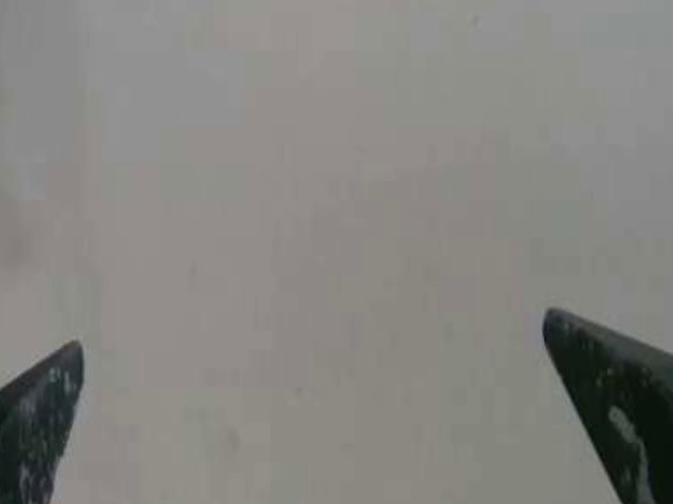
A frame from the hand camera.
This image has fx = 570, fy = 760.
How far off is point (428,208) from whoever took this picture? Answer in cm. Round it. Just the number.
48
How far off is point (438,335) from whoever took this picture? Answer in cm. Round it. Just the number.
51
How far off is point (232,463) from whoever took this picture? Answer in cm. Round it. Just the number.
52
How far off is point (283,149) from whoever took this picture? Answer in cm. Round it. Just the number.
45
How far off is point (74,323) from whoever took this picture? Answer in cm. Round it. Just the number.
46
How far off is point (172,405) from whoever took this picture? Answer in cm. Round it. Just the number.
49
